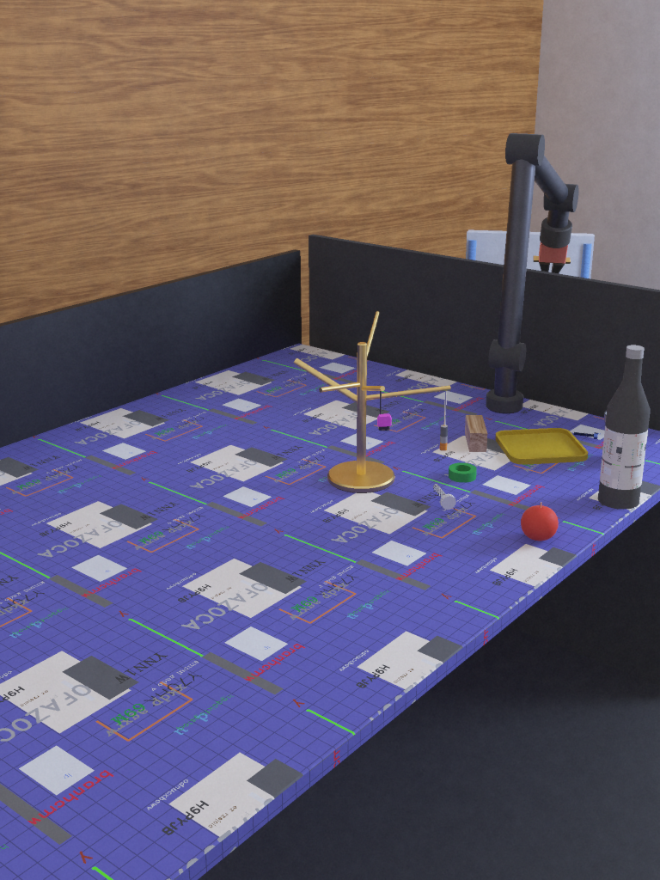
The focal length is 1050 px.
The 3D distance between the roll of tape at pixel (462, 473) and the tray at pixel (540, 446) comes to 0.25 metres.
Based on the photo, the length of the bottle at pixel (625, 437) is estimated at 0.31 metres.
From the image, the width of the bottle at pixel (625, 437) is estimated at 0.07 metres.
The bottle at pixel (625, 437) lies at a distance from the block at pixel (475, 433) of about 0.37 metres.
